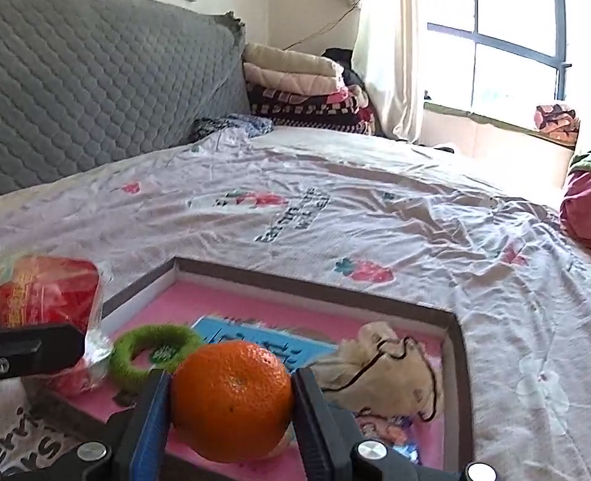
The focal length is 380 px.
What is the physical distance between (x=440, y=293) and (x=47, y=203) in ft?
2.102

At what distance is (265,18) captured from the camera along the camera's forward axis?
2.500 meters

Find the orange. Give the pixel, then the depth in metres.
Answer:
(232, 399), 0.099 metres

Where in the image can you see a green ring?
(154, 348)

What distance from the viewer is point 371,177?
86.4cm

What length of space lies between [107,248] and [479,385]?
0.445 meters

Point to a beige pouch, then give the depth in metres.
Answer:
[385, 375], 0.212 metres

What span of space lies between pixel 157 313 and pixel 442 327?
0.276 m

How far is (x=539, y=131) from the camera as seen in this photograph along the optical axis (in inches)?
91.29

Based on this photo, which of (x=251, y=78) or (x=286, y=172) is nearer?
(x=286, y=172)

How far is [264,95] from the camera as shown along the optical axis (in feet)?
6.177

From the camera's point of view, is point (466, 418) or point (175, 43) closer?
point (466, 418)

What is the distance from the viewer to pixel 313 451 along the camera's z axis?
0.082 metres

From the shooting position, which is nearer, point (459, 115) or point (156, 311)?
point (156, 311)

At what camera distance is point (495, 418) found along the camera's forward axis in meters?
0.246

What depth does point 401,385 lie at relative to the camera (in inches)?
8.30

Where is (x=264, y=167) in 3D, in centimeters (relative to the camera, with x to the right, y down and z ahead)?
(-6.7, -16.8, 85.7)

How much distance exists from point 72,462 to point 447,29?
3.705 m

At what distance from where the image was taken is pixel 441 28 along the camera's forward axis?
2.850 m

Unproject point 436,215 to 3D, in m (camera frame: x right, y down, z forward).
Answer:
(0.260, -0.050, 0.661)
